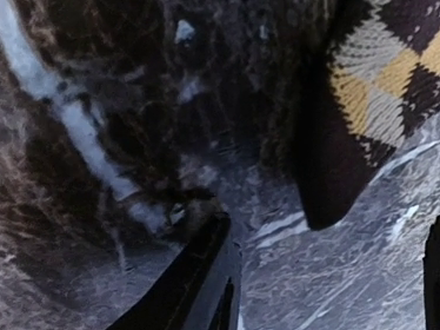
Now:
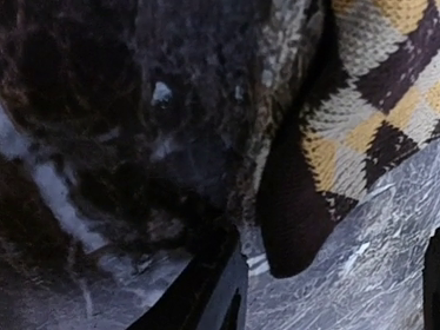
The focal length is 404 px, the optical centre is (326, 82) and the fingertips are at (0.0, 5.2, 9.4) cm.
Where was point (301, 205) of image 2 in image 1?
[334, 148]
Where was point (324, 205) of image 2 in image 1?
[358, 150]
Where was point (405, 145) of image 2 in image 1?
out of view
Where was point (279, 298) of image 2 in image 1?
[323, 262]
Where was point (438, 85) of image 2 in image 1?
out of view
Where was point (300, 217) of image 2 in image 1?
[333, 161]
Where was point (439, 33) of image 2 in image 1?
out of view
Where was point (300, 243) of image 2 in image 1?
[335, 189]
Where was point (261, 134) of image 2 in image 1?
[291, 78]
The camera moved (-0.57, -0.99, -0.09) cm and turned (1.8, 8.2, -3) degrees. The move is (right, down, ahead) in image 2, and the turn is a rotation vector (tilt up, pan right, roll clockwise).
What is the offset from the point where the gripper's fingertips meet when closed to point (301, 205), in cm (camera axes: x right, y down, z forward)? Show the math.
Match in image 1: (334, 148)
Lens distortion: too large to triangulate
Depth by eye ≈ 8.6 cm
Right of the camera = (x - centre x) * depth / focal length = (301 - 326) * 8.6 / 404 = -0.5 cm
Down from the camera = (y - centre y) * depth / focal length = (205 - 82) * 8.6 / 404 = 2.6 cm
Offset = (right, down, depth) - fingertips = (-0.5, 2.6, 8.6) - (0.0, 5.2, 9.4) = (-0.5, -2.6, -0.8) cm
Would the fingertips close on that exact spot? no
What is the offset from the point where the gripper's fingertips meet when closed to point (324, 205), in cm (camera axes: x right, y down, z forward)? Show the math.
Match in image 1: (358, 150)
Lens distortion: small
Corrected for the turn = (358, 150) rotated by (-1.8, -8.2, 3) degrees = (296, 163)
Disparity in y = 163 - 205 = -42 px
Pixels from centre = 163 - 82 = 81 px
Depth = (focal length * move down - pixels from centre * move ahead) / disparity = (404 * (-0.99) - 81 * (-0.09)) / (-42) = (-399.96 - (-7.29)) / (-42) = -392.67 / (-42) = 9.3 cm
Right of the camera ≈ 0.0 cm
Down from the camera ≈ 3.0 cm
Offset = (right, down, depth) - fingertips = (0.0, 3.0, 9.3) - (0.0, 5.2, 9.4) = (0.0, -2.2, -0.1) cm
Would the fingertips close on that exact spot? no
